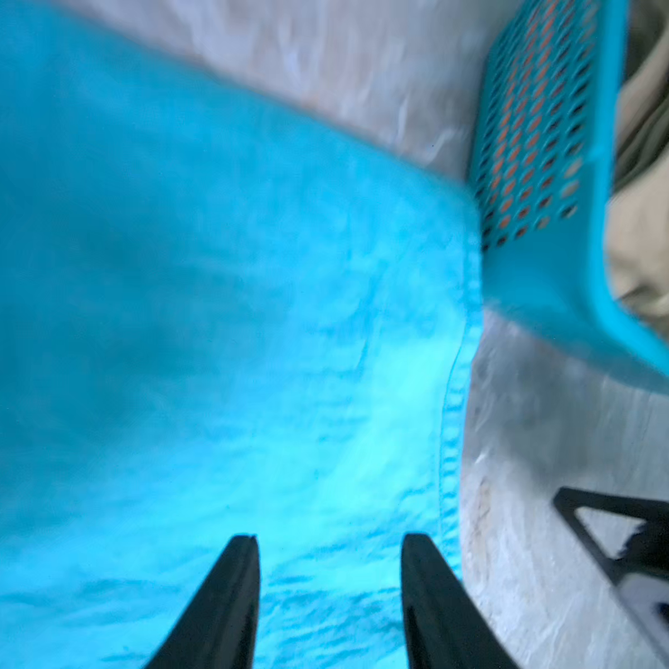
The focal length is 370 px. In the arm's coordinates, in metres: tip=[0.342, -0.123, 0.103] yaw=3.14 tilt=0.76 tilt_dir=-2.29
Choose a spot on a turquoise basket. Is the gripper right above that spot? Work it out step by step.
Turquoise basket: pixel (554, 71)
Where the gripper would land: (243, 480)
Gap right in the image ~ 0.166 m
Gap up in the image ~ 0.202 m
Image right, in the arm's axes = (cos(yaw), sin(yaw)) = (cos(3.14), sin(3.14)) = (-1.000, 0.002)
Image up, in the arm's axes = (-sin(yaw), cos(yaw)) = (-0.002, -1.000)
Move = gap right * image right + gap up * image up = 0.166 * (-1.000, 0.002) + 0.202 * (-0.002, -1.000) = (-0.166, -0.202) m
New position = tip + move = (0.342, -0.123) + (-0.166, -0.202) = (0.176, -0.325) m
Length of the move = sqrt((-0.166)**2 + (-0.202)**2) = 0.261 m
Lined up (within 0.02 m)? 0.261 >= 0.02, so no
